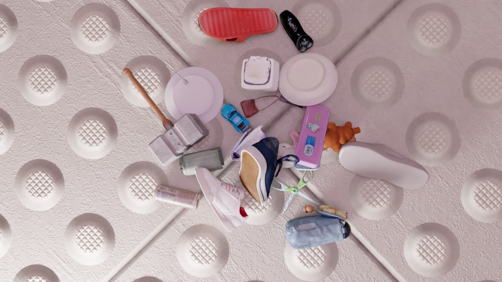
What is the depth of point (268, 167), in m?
0.956
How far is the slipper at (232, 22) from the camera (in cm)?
111.7
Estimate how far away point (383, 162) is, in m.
1.043
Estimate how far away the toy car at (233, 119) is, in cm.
112.5
